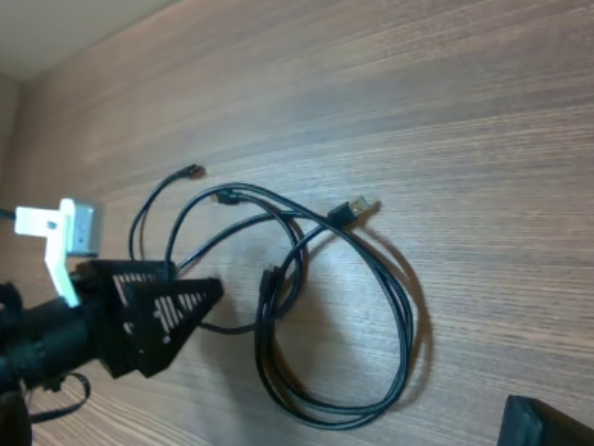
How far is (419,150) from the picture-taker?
37.6 cm

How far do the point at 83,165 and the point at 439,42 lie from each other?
0.53 metres

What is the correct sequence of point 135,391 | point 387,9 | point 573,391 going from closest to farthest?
1. point 573,391
2. point 387,9
3. point 135,391

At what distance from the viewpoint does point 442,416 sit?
320 millimetres

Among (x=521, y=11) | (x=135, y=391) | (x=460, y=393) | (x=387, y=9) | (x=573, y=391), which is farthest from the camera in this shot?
(x=135, y=391)

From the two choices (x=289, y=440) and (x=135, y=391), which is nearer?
(x=289, y=440)

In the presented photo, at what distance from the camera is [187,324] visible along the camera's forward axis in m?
0.36

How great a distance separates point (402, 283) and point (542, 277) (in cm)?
9.2

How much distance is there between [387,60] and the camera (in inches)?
16.30

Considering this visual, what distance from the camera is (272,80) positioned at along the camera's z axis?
49.6 centimetres

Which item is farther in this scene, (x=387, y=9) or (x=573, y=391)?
(x=387, y=9)

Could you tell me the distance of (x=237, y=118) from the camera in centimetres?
51.5

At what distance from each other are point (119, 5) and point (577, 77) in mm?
589

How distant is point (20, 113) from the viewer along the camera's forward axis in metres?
0.92

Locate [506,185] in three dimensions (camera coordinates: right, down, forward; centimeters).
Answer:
(13.6, -2.4, 33.0)

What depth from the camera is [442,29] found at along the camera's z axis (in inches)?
15.26

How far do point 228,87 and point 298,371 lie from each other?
0.31 metres

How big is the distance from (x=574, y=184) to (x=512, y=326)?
0.09m

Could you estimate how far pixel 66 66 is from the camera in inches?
32.65

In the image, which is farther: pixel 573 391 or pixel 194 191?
pixel 194 191

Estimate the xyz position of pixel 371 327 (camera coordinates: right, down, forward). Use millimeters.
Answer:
(55, 77, 366)

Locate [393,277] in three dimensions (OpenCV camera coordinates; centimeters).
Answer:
(6.9, 4.0, 36.3)

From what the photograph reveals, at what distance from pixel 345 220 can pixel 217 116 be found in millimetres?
219
